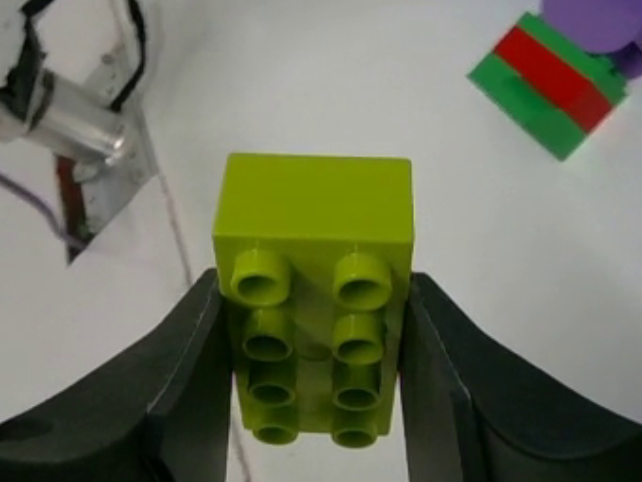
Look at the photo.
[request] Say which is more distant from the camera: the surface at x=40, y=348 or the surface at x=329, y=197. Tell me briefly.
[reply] The surface at x=40, y=348, by depth.
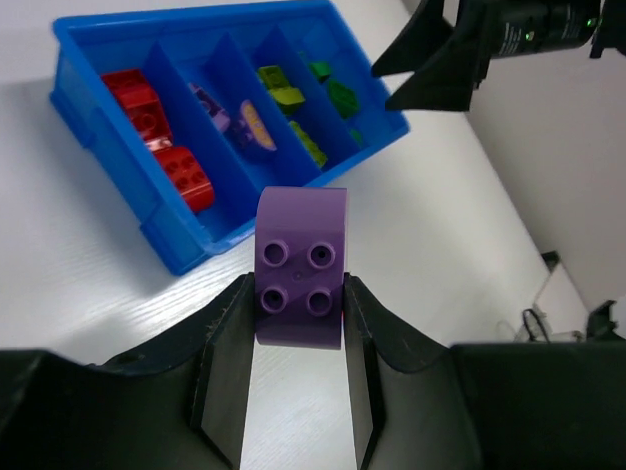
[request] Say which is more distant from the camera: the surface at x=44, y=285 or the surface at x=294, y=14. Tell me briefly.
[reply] The surface at x=294, y=14, by depth.
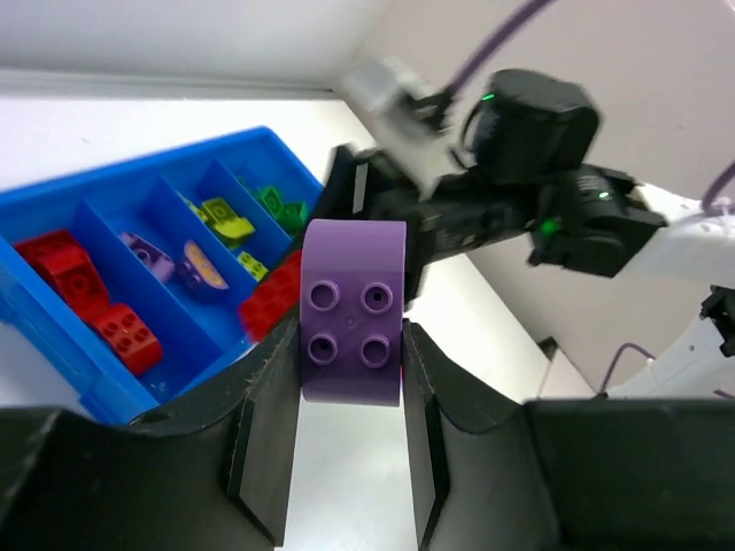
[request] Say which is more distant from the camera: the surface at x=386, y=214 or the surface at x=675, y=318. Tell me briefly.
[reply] The surface at x=675, y=318, by depth.
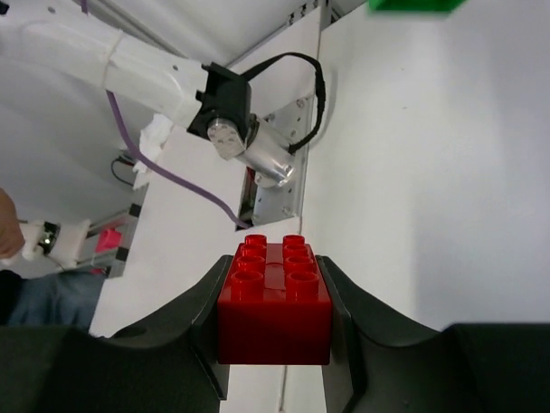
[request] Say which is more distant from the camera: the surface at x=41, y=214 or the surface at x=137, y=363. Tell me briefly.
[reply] The surface at x=41, y=214, by depth.
